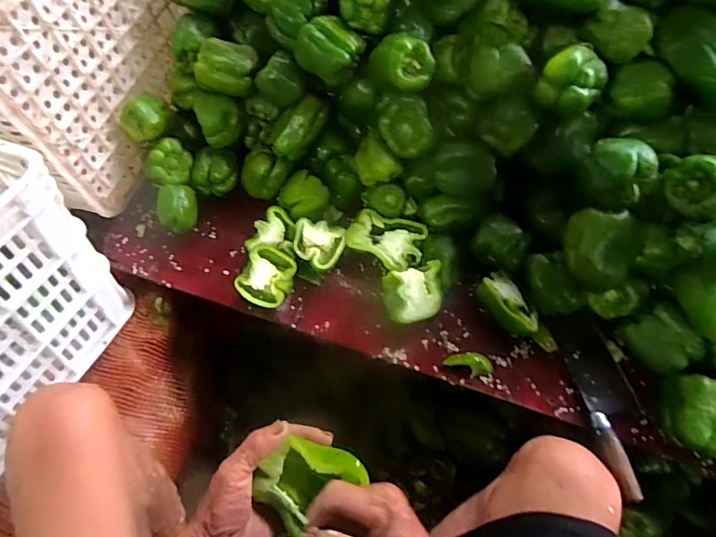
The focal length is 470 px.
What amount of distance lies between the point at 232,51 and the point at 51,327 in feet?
1.412

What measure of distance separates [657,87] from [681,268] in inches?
8.68

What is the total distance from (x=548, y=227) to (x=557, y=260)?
7.3 cm

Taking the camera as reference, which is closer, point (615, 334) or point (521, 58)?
point (521, 58)

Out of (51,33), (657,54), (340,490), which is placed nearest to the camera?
(340,490)

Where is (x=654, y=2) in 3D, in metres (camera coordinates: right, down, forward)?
(0.347, -0.315, 0.574)

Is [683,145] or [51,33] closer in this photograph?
[51,33]

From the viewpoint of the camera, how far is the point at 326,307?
25.91 inches

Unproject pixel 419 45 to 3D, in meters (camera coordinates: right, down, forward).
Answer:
(0.073, -0.276, 0.579)

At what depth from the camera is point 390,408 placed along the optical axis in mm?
807

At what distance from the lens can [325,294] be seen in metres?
0.666

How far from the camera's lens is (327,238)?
0.659 m

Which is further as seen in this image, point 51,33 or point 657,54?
point 657,54

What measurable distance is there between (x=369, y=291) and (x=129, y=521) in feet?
1.270

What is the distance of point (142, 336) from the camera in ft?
2.245

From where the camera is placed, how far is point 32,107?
53.5 cm

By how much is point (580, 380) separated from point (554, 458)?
158 mm

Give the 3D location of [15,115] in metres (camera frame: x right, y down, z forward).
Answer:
(-0.405, -0.180, 0.517)

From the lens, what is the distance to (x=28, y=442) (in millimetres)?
360

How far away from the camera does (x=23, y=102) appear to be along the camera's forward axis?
522 millimetres

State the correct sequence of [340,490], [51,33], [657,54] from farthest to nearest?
[657,54] > [51,33] > [340,490]

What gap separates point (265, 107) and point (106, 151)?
24.2 cm

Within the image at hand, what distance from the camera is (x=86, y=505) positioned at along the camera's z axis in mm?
376
